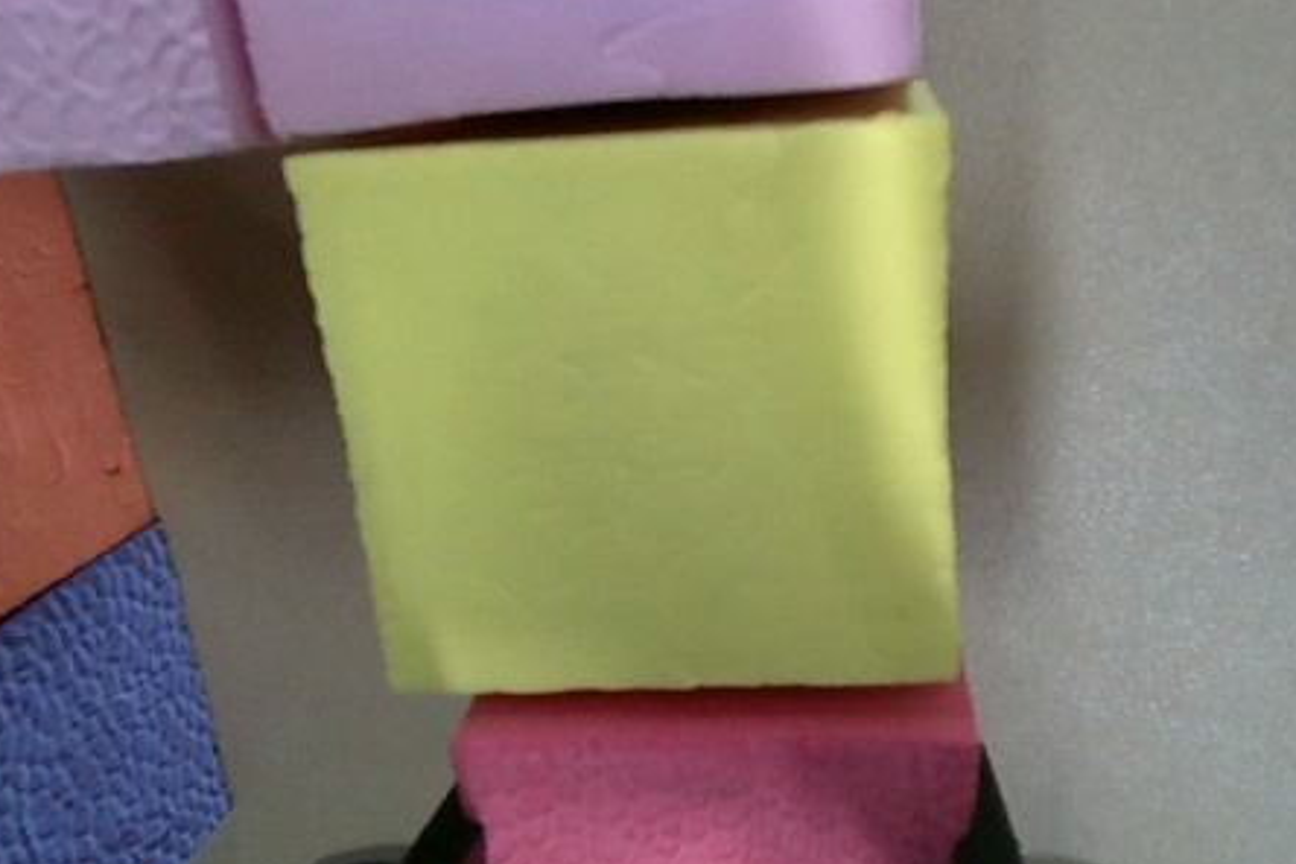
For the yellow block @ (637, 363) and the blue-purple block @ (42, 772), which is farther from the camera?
blue-purple block

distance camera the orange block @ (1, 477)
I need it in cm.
15.9

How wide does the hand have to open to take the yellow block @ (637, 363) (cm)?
6.1

